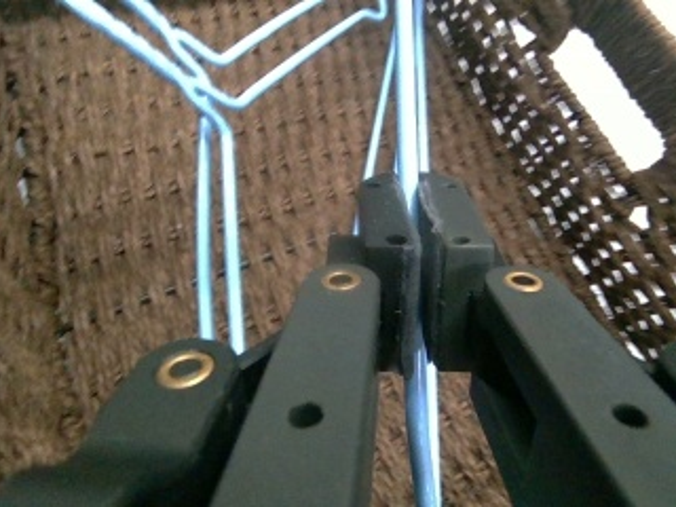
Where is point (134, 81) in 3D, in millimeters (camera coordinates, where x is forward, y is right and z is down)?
(248, -106, -90)

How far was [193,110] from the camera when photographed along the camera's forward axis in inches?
9.73

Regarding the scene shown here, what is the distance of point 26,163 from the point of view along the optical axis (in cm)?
21.7

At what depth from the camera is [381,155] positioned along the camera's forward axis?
258 mm

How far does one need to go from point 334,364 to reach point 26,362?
0.133 metres

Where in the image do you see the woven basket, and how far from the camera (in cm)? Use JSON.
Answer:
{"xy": [85, 212], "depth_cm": 21.4}

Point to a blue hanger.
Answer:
(408, 127)

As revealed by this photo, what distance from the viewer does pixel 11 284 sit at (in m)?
0.158

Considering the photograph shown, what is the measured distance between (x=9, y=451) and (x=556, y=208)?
0.830ft

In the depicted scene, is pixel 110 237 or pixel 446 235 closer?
pixel 446 235

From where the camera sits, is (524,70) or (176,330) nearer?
(176,330)

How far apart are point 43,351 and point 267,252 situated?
0.310 feet

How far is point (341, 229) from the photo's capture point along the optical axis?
0.768 feet

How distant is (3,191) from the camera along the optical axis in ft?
0.582

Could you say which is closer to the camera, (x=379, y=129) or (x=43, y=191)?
(x=43, y=191)

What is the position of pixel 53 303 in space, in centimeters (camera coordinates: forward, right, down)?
(19.6, -11.6, 2.0)

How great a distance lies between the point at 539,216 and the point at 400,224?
194mm

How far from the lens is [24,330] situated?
159 mm

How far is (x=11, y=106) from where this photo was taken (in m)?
0.222
